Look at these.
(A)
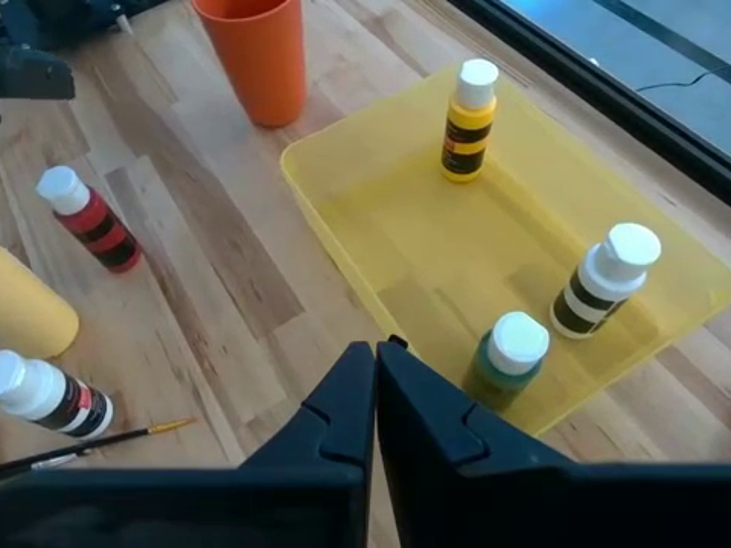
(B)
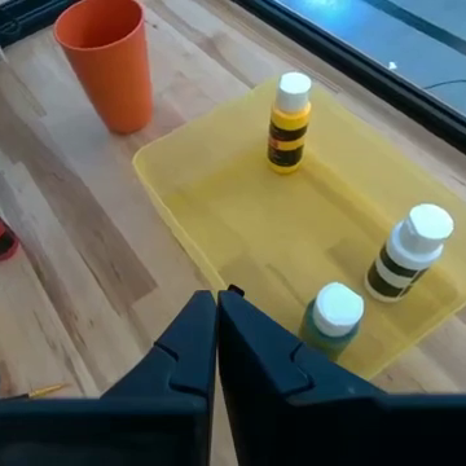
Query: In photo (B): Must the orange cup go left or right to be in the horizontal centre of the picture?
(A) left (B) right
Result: (B) right
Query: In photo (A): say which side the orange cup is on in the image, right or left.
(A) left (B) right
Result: (A) left
